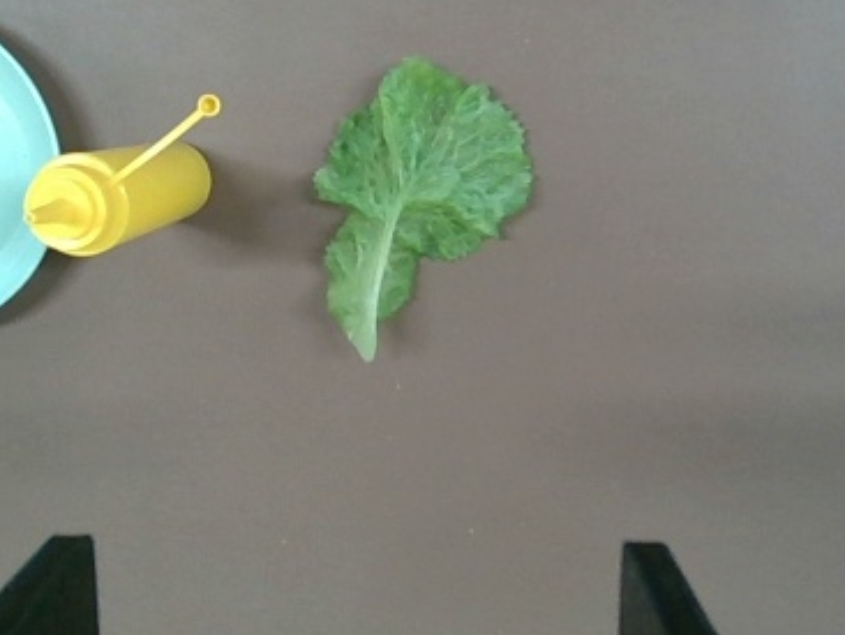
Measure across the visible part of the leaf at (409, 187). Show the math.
True span ≈ 14.2 cm
Opposite edges: (328, 269), (498, 99)
Span in pixels = √((498 - 328)² + (269 - 99)²) = 240 px
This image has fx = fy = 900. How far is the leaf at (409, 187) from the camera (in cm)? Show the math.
Distance = focal length · true span / span in pixels = 900 · 14.2 / 240 = 53.2 cm
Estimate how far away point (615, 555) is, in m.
0.570
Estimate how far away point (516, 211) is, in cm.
53.9
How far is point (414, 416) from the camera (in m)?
0.562
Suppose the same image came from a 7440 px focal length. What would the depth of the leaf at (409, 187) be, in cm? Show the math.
Distance = focal length · true span / span in pixels = 7440 · 14.2 / 240 = 440.2 cm
